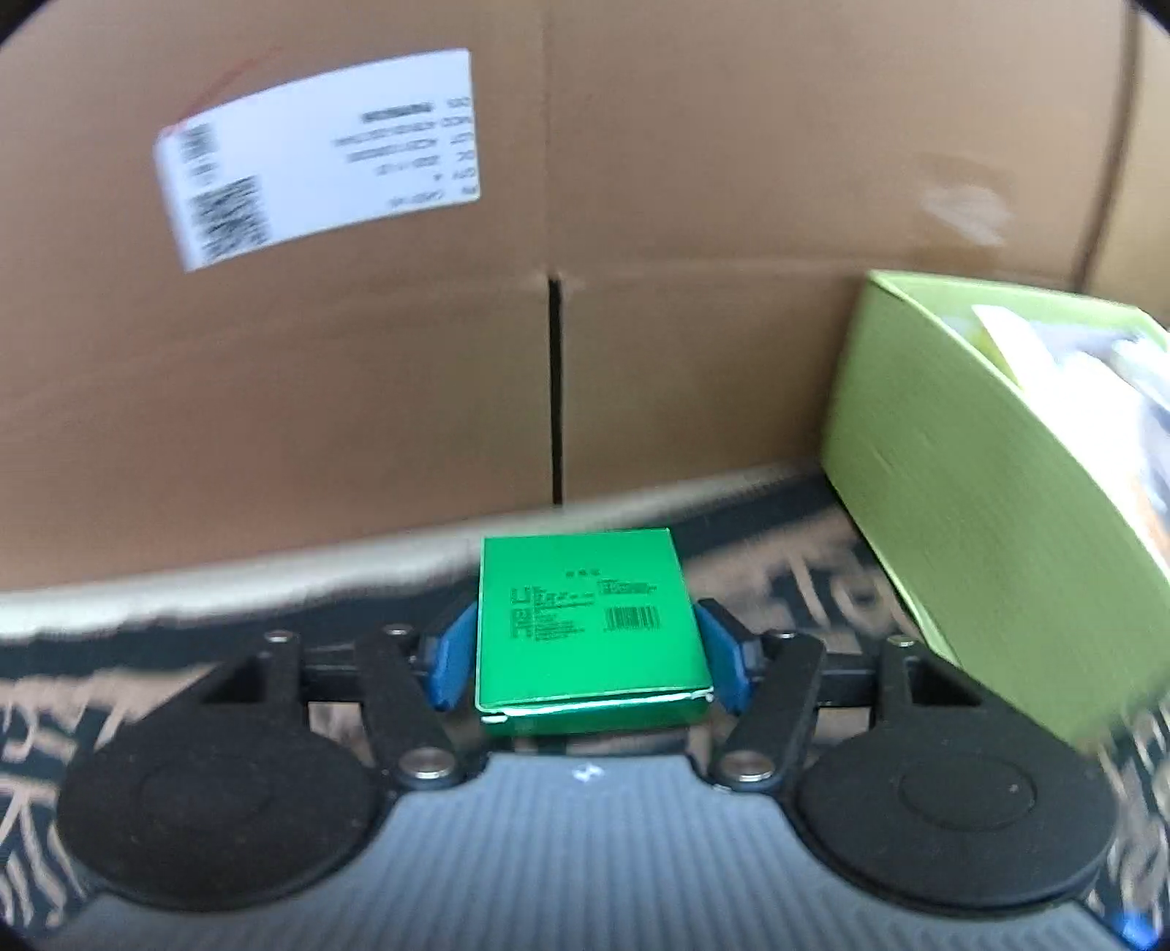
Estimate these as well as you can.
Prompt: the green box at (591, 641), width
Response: I'd say 5.4 centimeters.

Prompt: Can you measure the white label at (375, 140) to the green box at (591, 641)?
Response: 14.3 centimeters

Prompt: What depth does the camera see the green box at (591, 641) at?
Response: Roughly 12.7 centimeters from the viewpoint.

